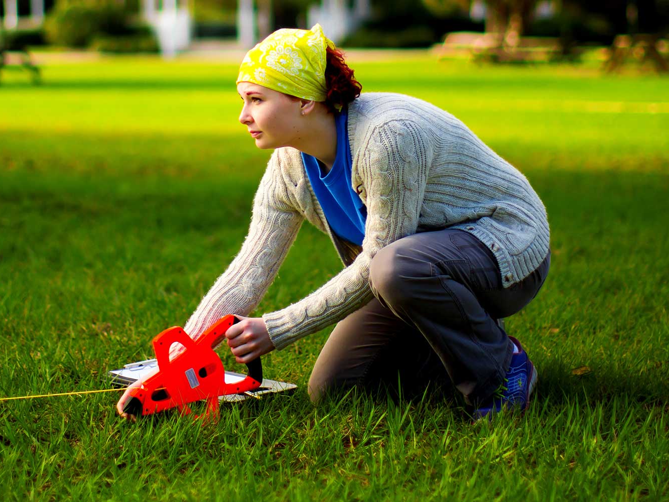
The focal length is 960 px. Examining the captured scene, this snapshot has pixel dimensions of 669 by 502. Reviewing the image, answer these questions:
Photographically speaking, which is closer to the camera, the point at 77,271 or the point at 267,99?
the point at 267,99

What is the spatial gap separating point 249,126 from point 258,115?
0.35 feet

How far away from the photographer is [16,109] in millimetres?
15928

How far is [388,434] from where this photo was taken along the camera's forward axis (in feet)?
9.46

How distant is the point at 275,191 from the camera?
309 cm

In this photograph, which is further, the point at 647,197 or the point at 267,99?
the point at 647,197

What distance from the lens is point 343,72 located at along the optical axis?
2757 millimetres

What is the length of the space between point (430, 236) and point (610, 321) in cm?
157

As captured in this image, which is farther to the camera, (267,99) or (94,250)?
(94,250)

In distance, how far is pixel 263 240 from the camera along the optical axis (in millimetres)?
3128

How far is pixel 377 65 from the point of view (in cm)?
3411

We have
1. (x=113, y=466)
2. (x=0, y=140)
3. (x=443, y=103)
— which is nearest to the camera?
(x=113, y=466)

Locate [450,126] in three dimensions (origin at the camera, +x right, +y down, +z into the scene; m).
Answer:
(0.35, -0.38, 2.92)

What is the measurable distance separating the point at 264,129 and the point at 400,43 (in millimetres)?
49205

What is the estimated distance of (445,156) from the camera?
9.45ft

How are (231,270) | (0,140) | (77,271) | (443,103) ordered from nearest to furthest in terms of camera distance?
1. (231,270)
2. (77,271)
3. (0,140)
4. (443,103)

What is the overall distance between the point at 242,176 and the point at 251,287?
547 cm

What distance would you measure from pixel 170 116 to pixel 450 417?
40.6 feet

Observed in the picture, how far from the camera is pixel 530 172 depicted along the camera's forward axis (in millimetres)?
8788

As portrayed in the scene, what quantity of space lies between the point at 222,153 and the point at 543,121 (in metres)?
5.74

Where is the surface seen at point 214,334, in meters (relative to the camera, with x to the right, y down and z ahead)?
(-0.36, 0.25, 2.82)

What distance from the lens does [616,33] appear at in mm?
53184

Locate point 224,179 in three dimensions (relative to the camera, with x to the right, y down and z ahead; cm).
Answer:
(-96, -62, 828)
